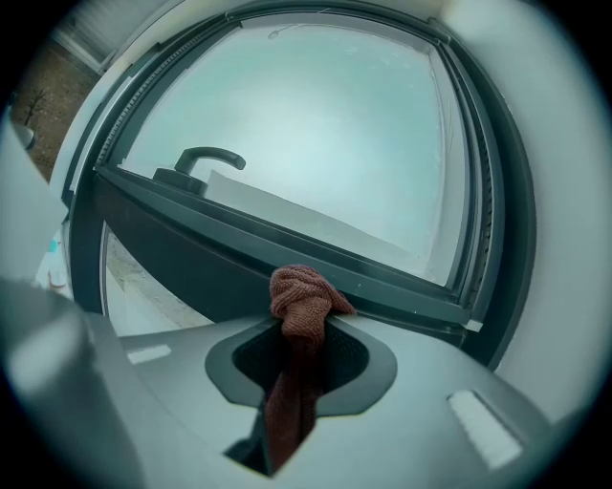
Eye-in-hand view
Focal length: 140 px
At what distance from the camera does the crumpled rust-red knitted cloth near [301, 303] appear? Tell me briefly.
Around 3.3 in.
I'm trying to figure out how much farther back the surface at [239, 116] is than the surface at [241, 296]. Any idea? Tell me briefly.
Something like 3.1 in.
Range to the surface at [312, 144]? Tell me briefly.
Approximately 7.2 in.
